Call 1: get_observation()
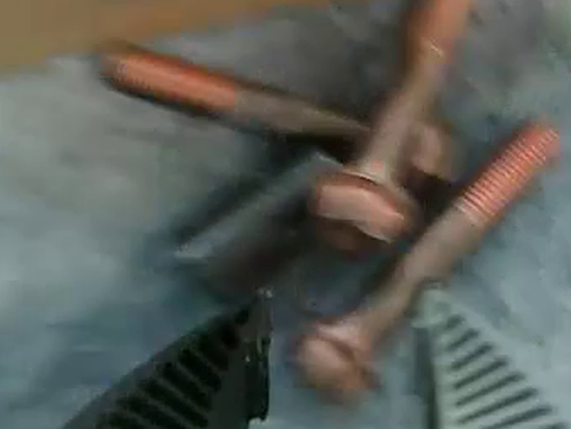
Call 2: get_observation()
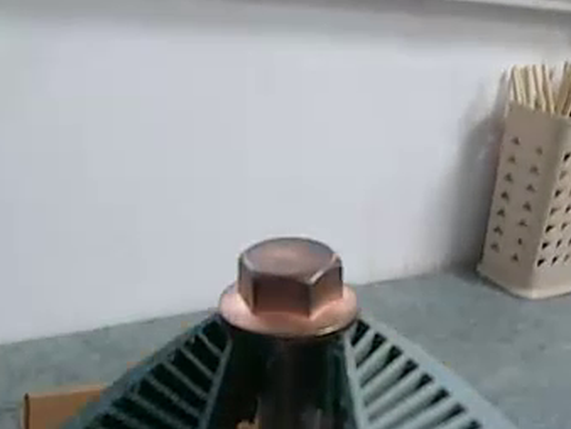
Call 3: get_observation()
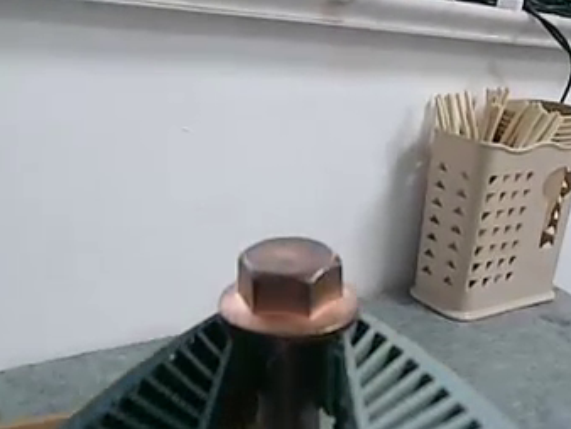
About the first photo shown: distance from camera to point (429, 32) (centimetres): 16.4
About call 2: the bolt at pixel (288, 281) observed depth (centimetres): 11.7
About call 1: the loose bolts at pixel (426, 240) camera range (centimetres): 15.5
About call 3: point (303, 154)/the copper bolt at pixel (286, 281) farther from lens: point (303, 154)
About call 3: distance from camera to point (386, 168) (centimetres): 66.4
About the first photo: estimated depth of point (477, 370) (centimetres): 10.4
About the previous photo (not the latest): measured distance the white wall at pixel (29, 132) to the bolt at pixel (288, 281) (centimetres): 38.4
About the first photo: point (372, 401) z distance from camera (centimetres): 15.6
